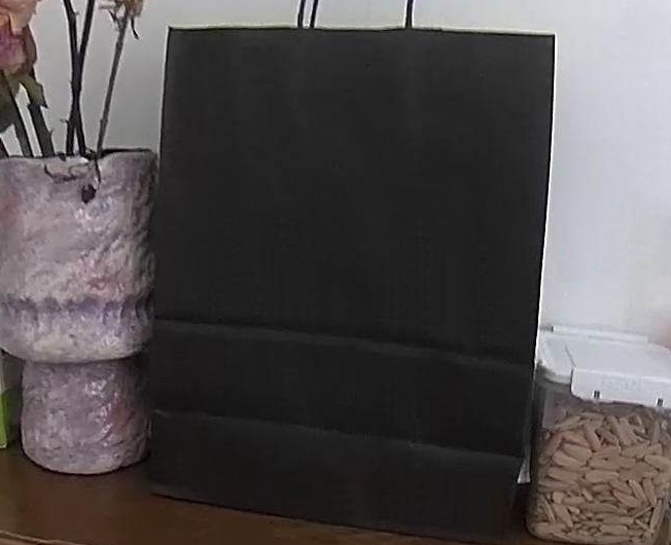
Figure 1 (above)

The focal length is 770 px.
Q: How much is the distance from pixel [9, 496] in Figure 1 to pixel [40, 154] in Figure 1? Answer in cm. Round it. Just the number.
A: 25
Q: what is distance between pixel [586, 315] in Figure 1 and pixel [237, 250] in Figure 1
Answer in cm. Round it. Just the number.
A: 26
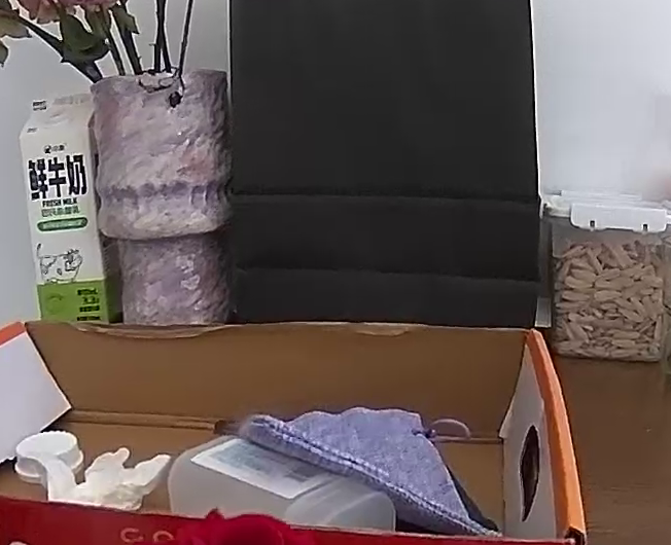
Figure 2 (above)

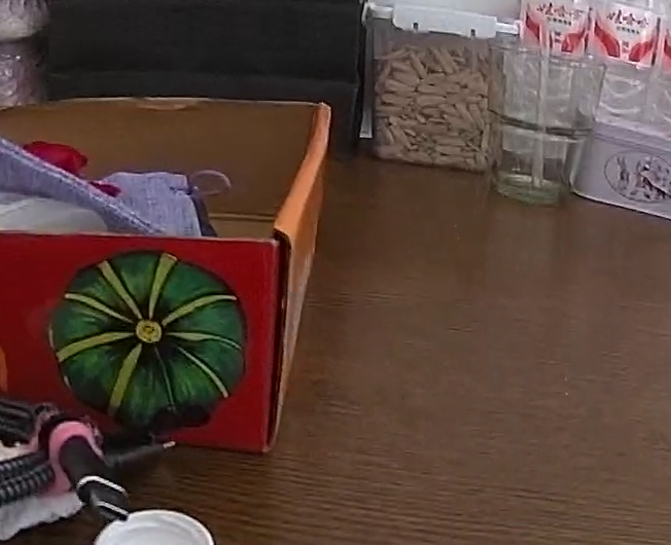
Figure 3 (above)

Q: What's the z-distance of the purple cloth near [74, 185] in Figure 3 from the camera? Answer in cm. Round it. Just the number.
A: 24
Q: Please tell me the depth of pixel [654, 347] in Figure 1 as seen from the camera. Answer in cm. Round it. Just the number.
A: 53
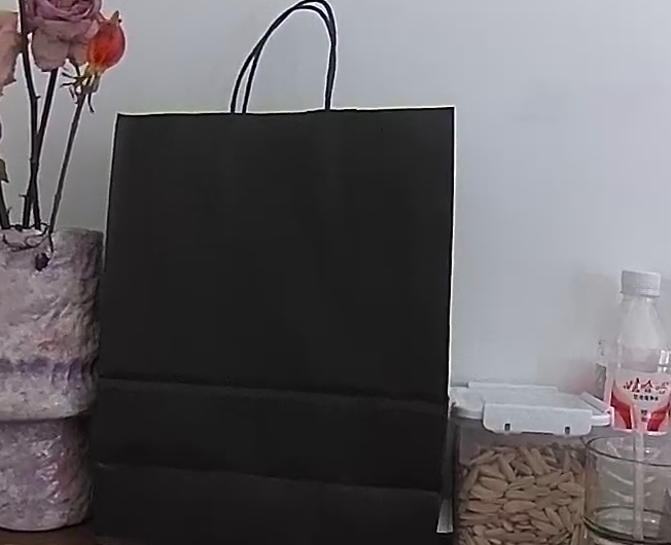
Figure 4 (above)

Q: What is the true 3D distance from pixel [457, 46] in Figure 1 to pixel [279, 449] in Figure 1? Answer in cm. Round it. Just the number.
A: 28
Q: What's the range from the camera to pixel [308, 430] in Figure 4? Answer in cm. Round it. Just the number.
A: 52
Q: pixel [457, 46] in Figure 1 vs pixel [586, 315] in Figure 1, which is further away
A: pixel [586, 315] in Figure 1
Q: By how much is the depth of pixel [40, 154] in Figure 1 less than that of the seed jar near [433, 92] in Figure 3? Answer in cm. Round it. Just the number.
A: 8
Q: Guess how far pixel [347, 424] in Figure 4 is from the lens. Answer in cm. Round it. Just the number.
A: 51
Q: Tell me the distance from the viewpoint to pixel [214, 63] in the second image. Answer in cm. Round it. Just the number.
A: 73
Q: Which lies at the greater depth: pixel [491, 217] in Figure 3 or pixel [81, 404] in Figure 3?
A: pixel [491, 217] in Figure 3
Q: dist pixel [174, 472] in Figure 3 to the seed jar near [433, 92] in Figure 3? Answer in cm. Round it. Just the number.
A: 43
